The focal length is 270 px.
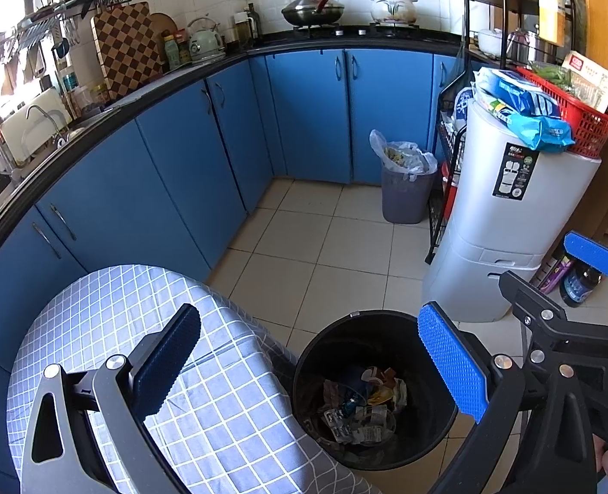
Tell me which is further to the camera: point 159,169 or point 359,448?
point 159,169

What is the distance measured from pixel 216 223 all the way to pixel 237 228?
17.7 cm

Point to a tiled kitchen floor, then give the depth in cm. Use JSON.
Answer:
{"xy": [310, 251], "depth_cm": 115.2}

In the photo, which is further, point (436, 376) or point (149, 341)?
point (436, 376)

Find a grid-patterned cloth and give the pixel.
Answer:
(146, 328)

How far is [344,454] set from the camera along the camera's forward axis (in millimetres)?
385

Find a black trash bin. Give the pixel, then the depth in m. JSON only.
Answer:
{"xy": [374, 393], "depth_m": 0.464}

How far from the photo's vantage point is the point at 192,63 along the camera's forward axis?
109.9cm

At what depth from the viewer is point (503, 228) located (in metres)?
0.515

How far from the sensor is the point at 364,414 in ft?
1.410

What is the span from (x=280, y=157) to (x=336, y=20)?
825mm

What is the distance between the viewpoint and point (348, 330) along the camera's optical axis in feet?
1.199

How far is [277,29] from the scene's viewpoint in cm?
124.1

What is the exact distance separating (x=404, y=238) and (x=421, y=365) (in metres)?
0.830

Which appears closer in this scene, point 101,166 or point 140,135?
point 101,166

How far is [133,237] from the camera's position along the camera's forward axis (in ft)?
2.190

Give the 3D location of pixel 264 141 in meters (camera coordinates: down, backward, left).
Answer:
(-0.551, -1.314, 0.212)

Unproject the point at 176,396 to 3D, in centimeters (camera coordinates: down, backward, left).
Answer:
(16.6, -23.5, 14.1)

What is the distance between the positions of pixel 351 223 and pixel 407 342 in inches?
35.53

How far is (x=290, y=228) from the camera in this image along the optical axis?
1.265 metres
